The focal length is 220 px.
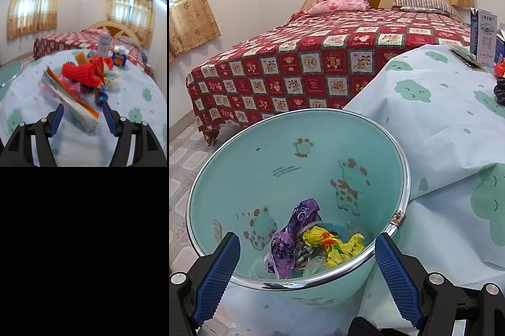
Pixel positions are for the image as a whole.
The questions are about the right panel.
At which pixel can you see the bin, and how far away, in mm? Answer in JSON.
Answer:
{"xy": [271, 167], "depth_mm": 308}

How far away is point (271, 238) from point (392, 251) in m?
0.299

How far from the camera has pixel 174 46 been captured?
4.255ft

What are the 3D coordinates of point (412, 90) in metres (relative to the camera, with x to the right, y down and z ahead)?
(0.100, -0.100, 0.257)

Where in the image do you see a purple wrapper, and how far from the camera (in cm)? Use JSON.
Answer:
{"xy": [296, 230], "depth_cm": 33.7}

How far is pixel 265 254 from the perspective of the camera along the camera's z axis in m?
0.314

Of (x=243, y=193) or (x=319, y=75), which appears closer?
(x=243, y=193)

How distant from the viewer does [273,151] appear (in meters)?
0.298

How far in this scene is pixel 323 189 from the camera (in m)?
0.354

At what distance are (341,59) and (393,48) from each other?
185 millimetres

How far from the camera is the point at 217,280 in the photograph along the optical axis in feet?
0.235

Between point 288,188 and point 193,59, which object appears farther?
point 193,59

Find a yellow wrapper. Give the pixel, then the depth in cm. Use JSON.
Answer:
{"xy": [331, 244], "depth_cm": 31.1}

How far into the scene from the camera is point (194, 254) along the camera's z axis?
30.07 inches

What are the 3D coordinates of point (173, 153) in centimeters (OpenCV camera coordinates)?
(-137.3, -14.6, 144.0)

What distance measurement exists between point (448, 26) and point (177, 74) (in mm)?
2240

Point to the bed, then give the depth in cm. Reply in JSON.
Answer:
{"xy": [334, 55], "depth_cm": 68.3}

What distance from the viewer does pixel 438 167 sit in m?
0.177

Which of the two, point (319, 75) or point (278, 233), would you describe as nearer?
point (278, 233)

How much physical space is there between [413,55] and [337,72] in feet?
1.321

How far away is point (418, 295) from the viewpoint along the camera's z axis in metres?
0.066
